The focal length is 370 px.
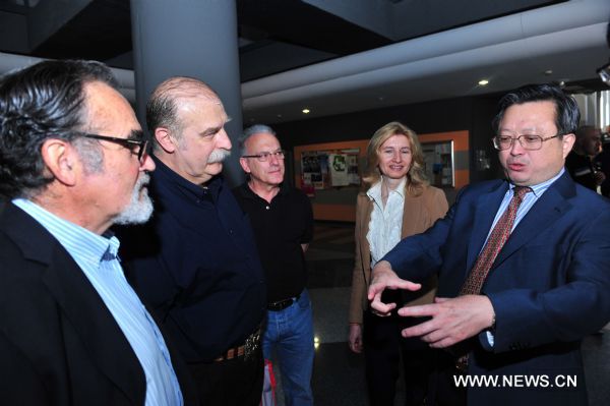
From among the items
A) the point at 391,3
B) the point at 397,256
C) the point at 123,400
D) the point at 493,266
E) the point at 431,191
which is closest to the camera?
the point at 123,400

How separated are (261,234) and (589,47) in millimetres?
4470

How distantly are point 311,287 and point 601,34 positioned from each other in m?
4.38

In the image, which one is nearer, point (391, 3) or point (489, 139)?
point (391, 3)

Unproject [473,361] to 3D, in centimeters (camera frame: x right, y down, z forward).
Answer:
(58, 54, 126)

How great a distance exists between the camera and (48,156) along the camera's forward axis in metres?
0.82

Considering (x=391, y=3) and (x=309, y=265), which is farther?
(x=309, y=265)

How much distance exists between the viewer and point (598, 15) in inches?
146

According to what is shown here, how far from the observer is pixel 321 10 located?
4.12m

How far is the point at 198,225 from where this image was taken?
144 centimetres

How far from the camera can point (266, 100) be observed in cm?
746

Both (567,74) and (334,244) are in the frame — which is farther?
(334,244)

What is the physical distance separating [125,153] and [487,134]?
8783 mm

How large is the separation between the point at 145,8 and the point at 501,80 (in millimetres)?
5619

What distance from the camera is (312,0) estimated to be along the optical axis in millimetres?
3938

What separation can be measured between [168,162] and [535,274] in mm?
1377

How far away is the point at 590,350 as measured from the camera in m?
3.06

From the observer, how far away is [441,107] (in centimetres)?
827

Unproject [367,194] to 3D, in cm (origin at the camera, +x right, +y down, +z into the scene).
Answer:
(41, -5, 241)

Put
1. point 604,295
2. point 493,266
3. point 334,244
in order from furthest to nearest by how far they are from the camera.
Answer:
point 334,244 → point 493,266 → point 604,295

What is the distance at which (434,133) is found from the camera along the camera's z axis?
27.7 feet

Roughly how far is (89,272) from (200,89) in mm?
865

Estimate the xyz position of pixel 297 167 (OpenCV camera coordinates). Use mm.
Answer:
(-231, -1077, 11203)
